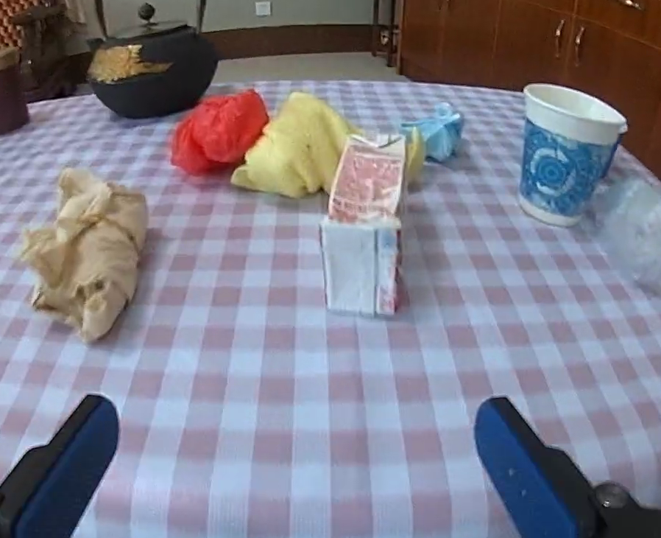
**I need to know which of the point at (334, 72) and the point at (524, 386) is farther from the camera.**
The point at (334, 72)

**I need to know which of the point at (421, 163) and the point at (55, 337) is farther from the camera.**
The point at (421, 163)

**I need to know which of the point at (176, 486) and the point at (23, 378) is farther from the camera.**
The point at (23, 378)

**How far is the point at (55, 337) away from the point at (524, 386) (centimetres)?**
22.9 cm

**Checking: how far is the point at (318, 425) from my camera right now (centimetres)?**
17.1 cm

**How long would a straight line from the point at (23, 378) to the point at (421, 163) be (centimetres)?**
29.0 cm

